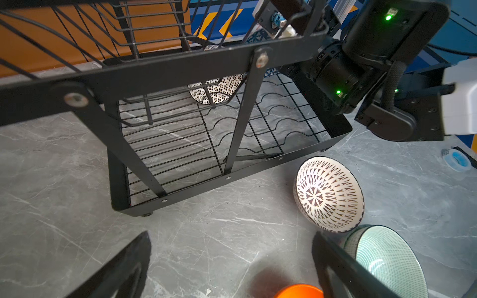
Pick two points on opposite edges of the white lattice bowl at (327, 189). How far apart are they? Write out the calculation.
Actual size ≈ 10.7 cm
Edge pixels: (311, 221), (347, 169)
Size in the image = sqrt((347 - 311)^2 + (221 - 169)^2) = 63 px
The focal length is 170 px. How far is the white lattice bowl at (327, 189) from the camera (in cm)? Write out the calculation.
Depth = focal length * actual size / size in the image = 170 * 10.7 / 63 = 28.9 cm
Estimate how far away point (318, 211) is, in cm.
29.8
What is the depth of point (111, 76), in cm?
7.6
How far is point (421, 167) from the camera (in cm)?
38.6
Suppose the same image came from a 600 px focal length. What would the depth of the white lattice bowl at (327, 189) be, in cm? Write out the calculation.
Depth = focal length * actual size / size in the image = 600 * 10.7 / 63 = 101.9 cm
